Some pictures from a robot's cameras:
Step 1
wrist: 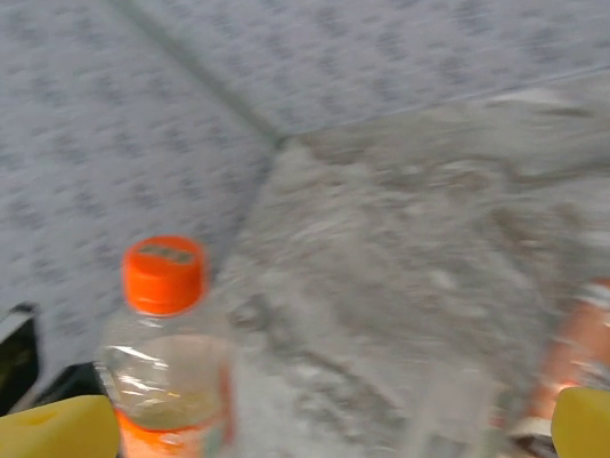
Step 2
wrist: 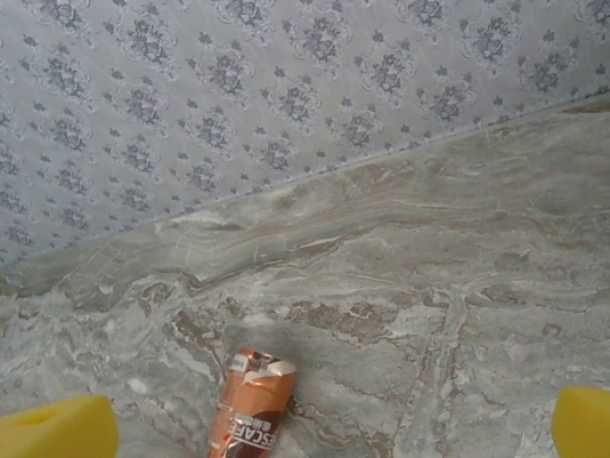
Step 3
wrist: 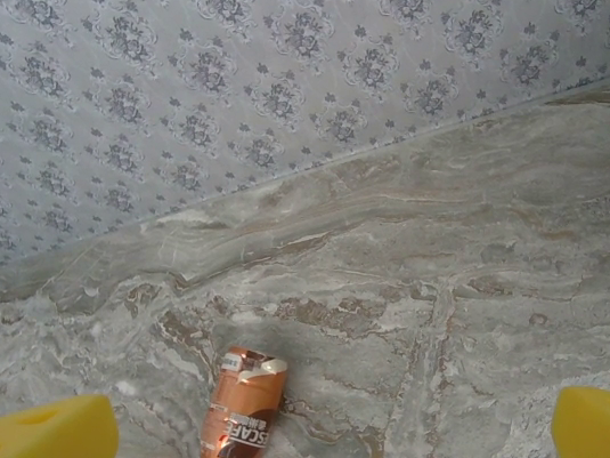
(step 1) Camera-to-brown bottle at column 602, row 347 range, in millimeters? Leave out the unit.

276

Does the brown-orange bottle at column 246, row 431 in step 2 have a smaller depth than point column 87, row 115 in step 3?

Yes.

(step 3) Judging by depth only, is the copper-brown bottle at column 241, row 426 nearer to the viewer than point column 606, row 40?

Yes.

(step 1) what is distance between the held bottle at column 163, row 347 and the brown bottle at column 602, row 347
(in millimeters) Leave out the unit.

271

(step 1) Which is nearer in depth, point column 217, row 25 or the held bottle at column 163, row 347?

held bottle at column 163, row 347

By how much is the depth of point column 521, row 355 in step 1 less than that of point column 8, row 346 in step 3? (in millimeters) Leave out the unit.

257

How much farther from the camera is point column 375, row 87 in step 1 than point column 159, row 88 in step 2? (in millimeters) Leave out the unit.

135

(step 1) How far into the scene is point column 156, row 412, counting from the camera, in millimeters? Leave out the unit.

181

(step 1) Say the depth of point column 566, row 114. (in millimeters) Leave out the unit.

461

